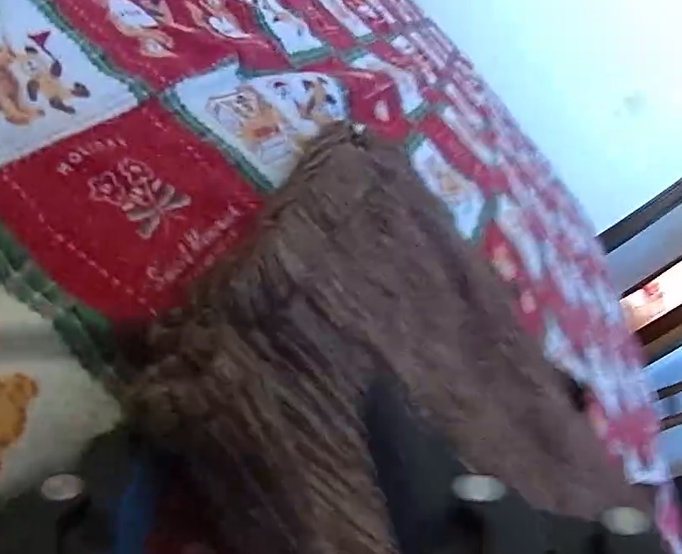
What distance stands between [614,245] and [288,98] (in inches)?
167.71

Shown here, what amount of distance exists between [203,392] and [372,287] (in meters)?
0.085

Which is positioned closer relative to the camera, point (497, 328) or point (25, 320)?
point (25, 320)

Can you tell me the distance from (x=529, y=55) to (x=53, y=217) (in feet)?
7.291

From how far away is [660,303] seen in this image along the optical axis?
12.479 feet

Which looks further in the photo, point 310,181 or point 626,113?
point 626,113

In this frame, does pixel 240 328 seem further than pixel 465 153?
No

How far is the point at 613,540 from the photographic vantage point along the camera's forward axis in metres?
0.066

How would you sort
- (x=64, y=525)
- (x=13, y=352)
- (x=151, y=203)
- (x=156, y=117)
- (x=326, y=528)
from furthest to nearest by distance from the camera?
(x=156, y=117)
(x=151, y=203)
(x=326, y=528)
(x=13, y=352)
(x=64, y=525)

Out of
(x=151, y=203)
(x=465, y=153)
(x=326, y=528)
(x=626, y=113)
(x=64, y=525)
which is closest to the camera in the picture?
(x=64, y=525)

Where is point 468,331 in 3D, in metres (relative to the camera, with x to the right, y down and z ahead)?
(0.061, 0.026, 0.239)

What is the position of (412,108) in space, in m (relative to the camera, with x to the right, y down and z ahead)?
(0.065, -0.147, 0.431)

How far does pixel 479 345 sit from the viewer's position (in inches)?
9.63

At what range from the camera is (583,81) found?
6.357 feet

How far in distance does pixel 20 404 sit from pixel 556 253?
2.088 ft

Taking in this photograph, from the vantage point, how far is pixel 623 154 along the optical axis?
6.701ft

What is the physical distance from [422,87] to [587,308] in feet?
1.157

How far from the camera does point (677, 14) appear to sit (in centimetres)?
166.8

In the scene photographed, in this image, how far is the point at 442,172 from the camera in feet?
1.259

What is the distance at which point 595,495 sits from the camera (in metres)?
0.251

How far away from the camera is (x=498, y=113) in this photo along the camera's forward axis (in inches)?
40.05

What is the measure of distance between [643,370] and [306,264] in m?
0.870

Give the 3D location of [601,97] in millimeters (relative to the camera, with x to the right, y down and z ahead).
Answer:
(1167, -758, 1949)
